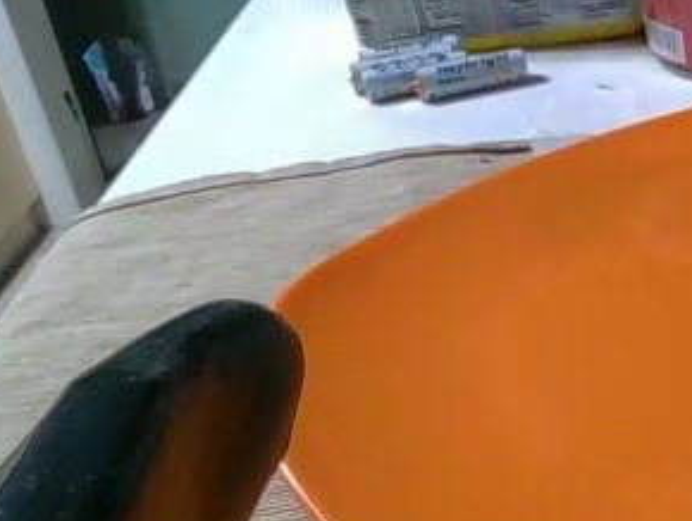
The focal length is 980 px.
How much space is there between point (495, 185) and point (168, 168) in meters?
0.15

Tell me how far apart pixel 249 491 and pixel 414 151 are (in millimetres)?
251

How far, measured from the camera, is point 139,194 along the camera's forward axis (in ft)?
1.17

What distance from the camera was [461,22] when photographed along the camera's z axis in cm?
42.9

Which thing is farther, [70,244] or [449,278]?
[70,244]

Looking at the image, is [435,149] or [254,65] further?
[254,65]

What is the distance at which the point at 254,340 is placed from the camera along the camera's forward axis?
0.10 m

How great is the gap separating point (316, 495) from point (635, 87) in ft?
0.83

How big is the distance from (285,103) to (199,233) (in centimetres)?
12.0

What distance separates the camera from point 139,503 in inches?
2.73

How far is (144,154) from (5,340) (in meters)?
0.14

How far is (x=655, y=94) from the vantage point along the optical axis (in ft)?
1.16

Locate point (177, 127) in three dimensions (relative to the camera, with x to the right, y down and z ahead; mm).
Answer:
(-72, -57, 422)

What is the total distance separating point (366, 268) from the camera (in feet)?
0.81

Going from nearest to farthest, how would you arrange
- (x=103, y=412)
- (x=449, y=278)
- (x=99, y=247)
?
(x=103, y=412) → (x=449, y=278) → (x=99, y=247)

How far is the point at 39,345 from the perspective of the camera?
0.28m

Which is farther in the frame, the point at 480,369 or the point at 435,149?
the point at 435,149

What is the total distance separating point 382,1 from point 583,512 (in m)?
0.32

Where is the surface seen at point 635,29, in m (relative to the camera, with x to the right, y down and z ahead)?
(0.128, -0.102, 0.409)

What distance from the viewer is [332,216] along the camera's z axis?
0.31 m

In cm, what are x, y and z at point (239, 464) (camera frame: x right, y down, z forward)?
(-1.0, 2.0, 9.5)

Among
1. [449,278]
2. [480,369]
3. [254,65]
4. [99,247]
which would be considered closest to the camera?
[480,369]

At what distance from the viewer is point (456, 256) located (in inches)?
9.92
